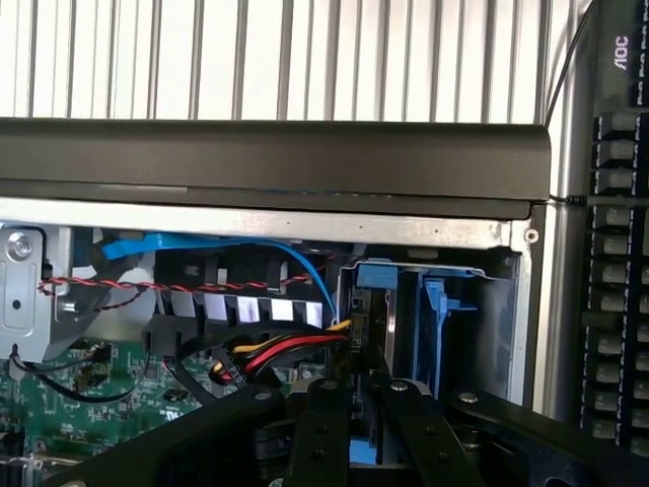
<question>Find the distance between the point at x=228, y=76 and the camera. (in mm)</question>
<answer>348 mm</answer>
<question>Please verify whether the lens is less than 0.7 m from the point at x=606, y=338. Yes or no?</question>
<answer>yes</answer>
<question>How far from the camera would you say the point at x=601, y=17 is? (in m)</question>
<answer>0.282 m</answer>
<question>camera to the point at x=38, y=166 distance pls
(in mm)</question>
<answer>172 mm</answer>
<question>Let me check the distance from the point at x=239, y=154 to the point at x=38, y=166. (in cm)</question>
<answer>9.3 cm</answer>
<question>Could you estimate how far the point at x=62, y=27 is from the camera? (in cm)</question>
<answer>36.7 cm</answer>
